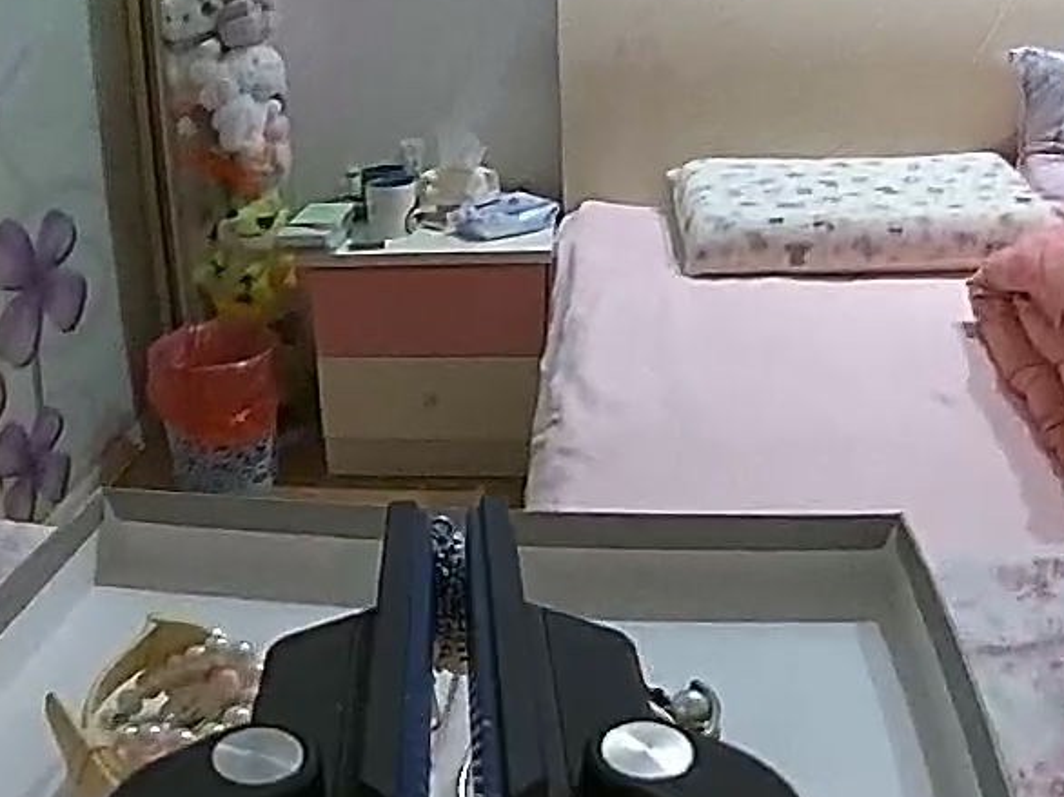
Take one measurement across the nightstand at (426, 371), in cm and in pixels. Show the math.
True size ≈ 46.5 cm
Opposite edges: (426, 229), (426, 474)
Size in the image = 474 − 229 = 245 px
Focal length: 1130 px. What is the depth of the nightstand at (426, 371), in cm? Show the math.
Depth = focal length × true size ÷ size in the image = 1130 × 46.5 ÷ 245 = 214.5 cm
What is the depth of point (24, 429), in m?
1.804
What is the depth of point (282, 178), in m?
2.232
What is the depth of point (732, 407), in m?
1.304
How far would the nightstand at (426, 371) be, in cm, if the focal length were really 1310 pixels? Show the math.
Depth = focal length × true size ÷ size in the image = 1310 × 46.5 ÷ 245 = 248.6 cm
